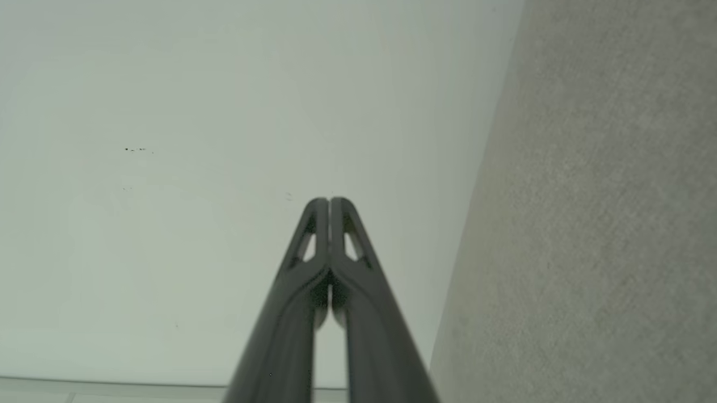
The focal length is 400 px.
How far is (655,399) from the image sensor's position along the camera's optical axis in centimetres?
18.4

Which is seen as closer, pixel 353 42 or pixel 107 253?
pixel 353 42

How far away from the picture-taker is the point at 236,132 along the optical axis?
61.3 cm

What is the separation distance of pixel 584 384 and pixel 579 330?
2.9cm

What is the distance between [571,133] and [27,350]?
1211mm

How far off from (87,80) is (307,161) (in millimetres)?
356

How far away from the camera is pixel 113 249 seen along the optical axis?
741mm

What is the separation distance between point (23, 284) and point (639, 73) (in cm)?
109.3

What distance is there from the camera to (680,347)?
0.562ft

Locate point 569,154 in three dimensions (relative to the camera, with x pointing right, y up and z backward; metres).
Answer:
(0.127, 0.029, -0.247)

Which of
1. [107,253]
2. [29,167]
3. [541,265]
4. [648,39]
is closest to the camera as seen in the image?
[648,39]

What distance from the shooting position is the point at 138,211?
69.1 cm

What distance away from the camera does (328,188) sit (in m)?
0.672

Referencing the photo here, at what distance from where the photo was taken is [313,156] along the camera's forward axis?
0.640 meters

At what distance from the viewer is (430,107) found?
1.939 feet

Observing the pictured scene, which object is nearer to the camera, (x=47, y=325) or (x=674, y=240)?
(x=674, y=240)

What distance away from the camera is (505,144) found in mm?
343

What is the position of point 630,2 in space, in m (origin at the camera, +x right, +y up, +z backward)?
(0.133, 0.097, -0.195)

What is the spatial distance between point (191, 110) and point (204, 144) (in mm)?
61

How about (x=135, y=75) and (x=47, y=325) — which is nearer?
(x=135, y=75)

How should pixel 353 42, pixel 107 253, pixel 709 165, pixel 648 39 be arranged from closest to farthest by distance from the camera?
1. pixel 709 165
2. pixel 648 39
3. pixel 353 42
4. pixel 107 253

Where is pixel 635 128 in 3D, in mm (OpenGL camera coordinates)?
(131, 35, -194)

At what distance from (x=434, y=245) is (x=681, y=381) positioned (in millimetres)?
588
